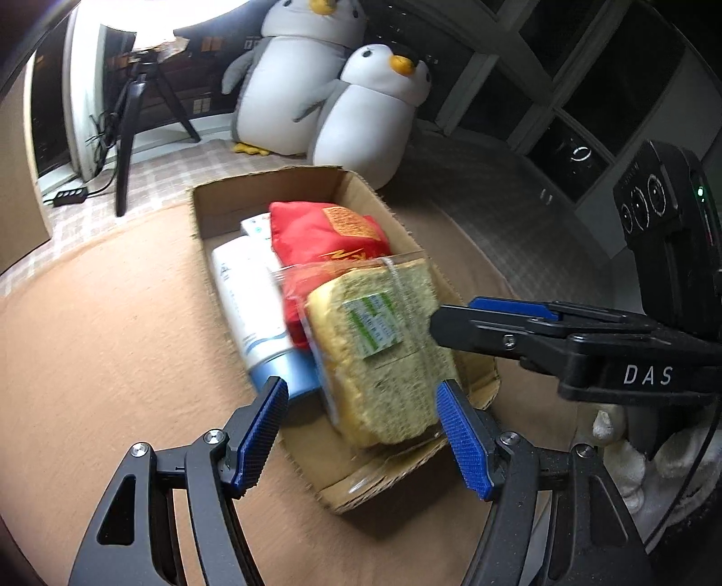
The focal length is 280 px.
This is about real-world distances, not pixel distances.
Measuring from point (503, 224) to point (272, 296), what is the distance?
49.9 centimetres

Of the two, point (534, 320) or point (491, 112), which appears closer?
point (534, 320)

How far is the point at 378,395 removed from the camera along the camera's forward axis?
141 millimetres

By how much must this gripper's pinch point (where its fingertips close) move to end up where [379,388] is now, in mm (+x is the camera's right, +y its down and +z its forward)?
(9, 10, 11)

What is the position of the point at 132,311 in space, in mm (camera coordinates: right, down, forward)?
(-197, 6, 177)

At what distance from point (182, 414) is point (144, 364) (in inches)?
2.01

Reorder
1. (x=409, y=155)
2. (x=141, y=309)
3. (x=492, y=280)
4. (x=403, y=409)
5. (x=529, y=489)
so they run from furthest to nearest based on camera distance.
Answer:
(x=409, y=155)
(x=492, y=280)
(x=141, y=309)
(x=403, y=409)
(x=529, y=489)

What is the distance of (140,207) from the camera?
0.23 metres

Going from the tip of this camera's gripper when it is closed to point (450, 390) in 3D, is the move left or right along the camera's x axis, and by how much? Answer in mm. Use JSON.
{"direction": "right", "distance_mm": 34}

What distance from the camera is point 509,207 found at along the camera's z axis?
582 millimetres

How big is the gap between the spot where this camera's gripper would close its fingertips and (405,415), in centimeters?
4.1

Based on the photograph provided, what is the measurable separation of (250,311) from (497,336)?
0.503ft

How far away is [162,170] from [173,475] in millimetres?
388

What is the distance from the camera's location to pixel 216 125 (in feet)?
1.13

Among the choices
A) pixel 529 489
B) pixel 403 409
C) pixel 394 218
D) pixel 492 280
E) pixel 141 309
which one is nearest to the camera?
pixel 529 489

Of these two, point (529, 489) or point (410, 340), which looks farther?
point (410, 340)

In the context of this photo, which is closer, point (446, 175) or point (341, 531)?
point (341, 531)

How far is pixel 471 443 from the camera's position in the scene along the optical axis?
7.2 centimetres

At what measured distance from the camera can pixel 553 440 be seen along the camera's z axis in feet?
0.84

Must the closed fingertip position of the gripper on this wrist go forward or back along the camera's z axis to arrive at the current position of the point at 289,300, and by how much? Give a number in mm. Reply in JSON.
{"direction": "forward", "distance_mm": 31}

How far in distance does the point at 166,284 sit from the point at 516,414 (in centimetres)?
38.2

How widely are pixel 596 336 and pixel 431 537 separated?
0.686 feet

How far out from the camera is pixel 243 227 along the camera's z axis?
22.1 centimetres

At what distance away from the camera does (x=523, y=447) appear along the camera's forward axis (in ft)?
0.20

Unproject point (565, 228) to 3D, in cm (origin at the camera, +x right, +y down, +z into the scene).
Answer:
(71.7, -26.9, 76.0)

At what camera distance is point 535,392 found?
0.29 m

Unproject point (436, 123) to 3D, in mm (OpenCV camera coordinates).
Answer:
(243, -599, 751)
